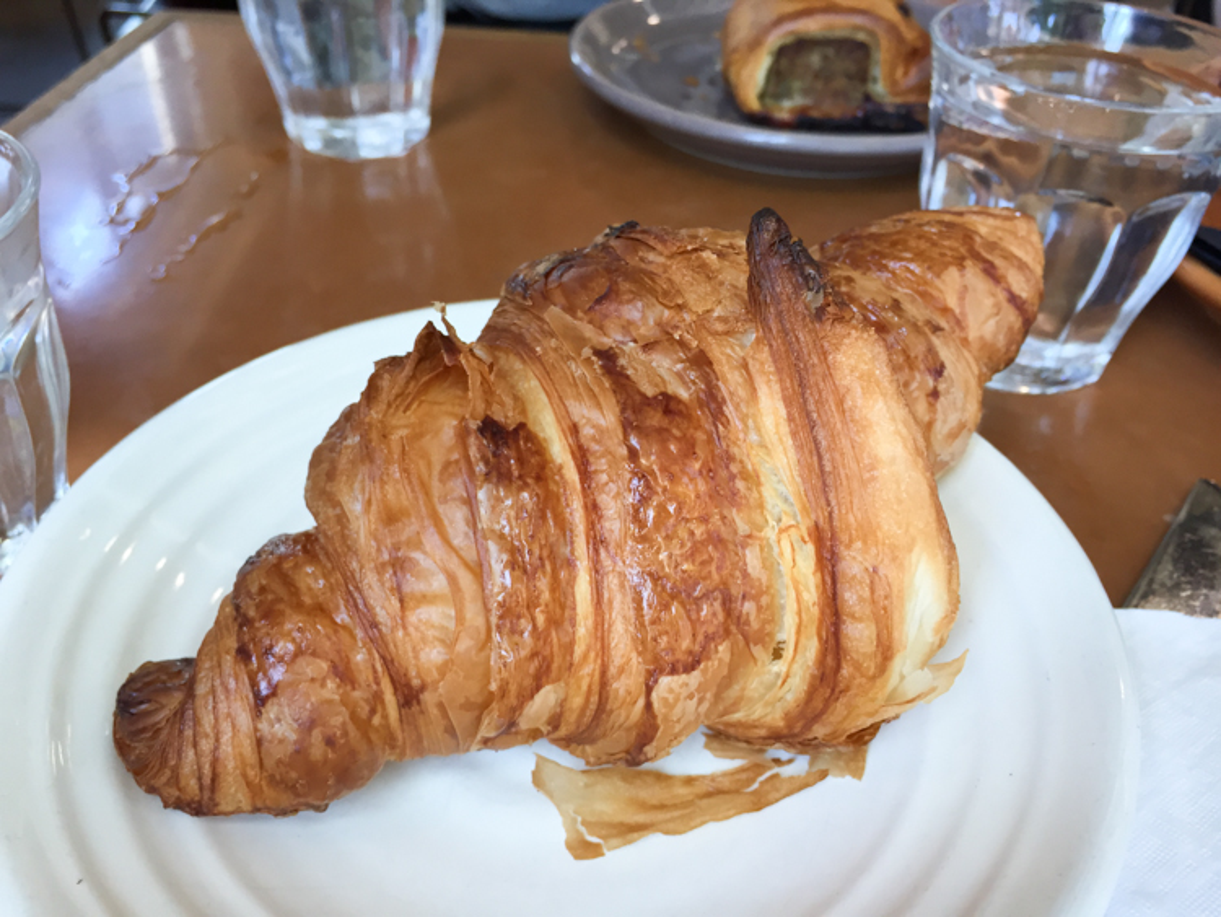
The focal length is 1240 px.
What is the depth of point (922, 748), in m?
0.207
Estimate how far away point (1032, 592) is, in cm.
22.2
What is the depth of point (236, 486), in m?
0.243
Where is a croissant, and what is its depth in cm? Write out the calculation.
Pixel: (616, 522)
Edge pixels: (121, 756), (1032, 313)
Size in pixels = √((1032 − 121)² + (756 − 313)²) = 1013 px
Actual size ≈ 16.0 cm
Distance = focal length × actual size / size in pixels = 1240 × 16.0 / 1013 = 19.6 cm
